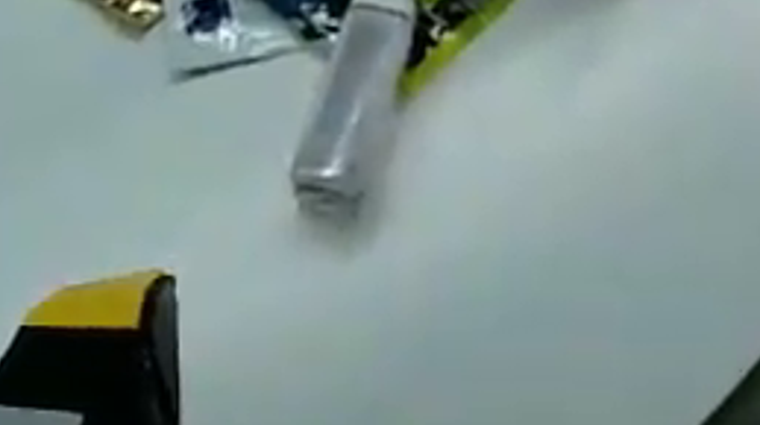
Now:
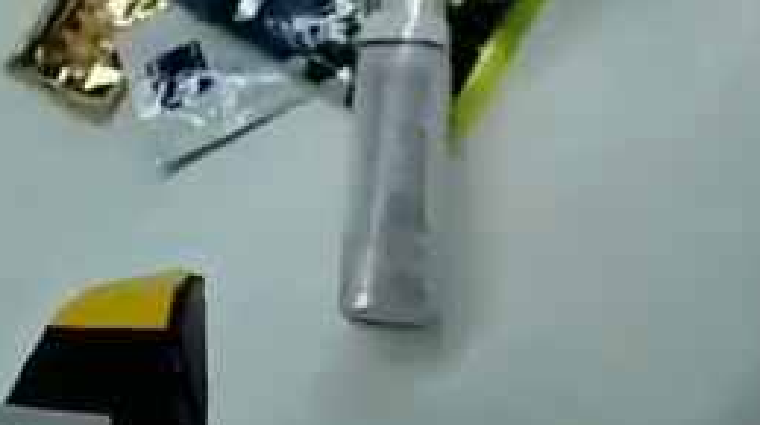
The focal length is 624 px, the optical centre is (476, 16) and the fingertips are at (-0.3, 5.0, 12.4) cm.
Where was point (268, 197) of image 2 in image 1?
[256, 111]
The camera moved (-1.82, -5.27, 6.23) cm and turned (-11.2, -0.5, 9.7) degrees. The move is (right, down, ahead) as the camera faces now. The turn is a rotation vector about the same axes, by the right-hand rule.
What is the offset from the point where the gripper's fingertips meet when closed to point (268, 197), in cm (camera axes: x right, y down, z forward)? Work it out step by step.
Match in image 1: (256, 111)
Lens distortion: large, but it mostly cancels out here
Without the rotation = (256, 111) rotated by (11.2, 0.5, -9.7) degrees = (274, 23)
Shift in y = 23 - 197 = -174 px
Pixels from centre = 23 - 16 = 7 px
Depth = (focal length * move down - pixels from centre * move ahead) / shift = (624 * (-5.27) - 7 * 6.23) / (-174) = (-3288.48 - 43.61) / (-174) = -3332.09 / (-174) = 19.1 cm
Right of the camera ≈ -6.8 cm
Down from the camera ≈ 6.0 cm
From the fingertips = (right, down, depth) - fingertips = (-6.8, 6.0, 19.1) - (-0.3, 5.0, 12.4) = (-6.5, 1.0, 6.7) cm
Would the fingertips close on that exact spot? no
